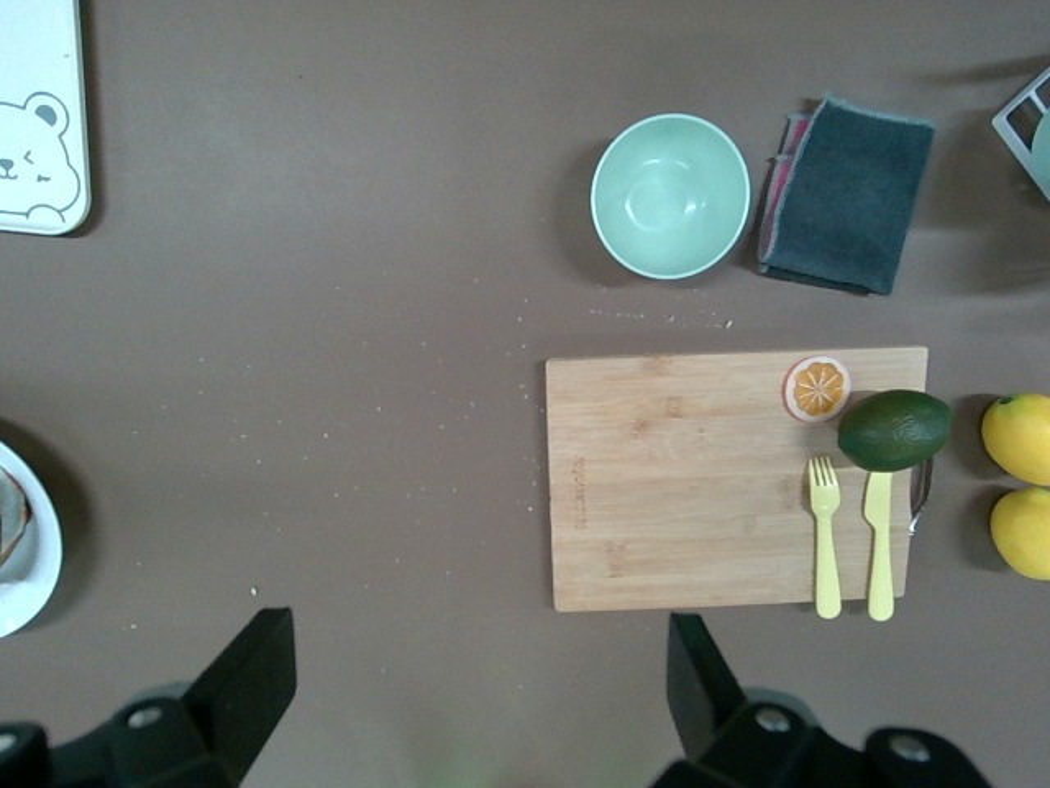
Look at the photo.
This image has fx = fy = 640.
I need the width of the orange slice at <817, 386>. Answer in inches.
2.2 inches, roughly.
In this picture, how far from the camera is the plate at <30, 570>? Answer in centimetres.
Around 57.0 centimetres.
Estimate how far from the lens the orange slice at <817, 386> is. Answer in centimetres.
53.7 centimetres from the camera.
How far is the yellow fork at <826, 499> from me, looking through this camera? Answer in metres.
Its depth is about 0.552 metres.
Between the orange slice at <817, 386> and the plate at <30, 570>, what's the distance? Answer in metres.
~0.717 metres
